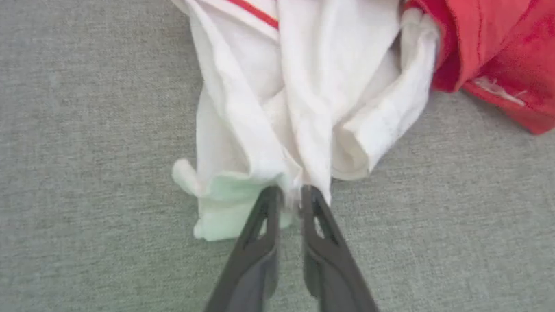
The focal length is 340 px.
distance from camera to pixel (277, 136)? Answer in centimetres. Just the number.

11

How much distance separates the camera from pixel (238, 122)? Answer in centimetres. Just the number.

10

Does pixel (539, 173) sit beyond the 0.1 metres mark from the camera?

Yes.

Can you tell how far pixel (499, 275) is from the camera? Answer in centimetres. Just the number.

13

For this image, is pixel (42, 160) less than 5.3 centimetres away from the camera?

No.

